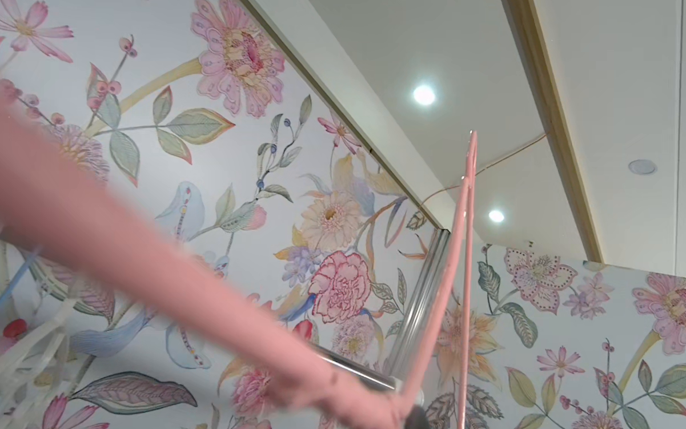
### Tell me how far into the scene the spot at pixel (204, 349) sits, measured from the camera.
63.0 cm.

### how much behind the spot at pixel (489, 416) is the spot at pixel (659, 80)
75.0 cm.

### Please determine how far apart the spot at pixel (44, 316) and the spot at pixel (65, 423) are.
13.1 cm.

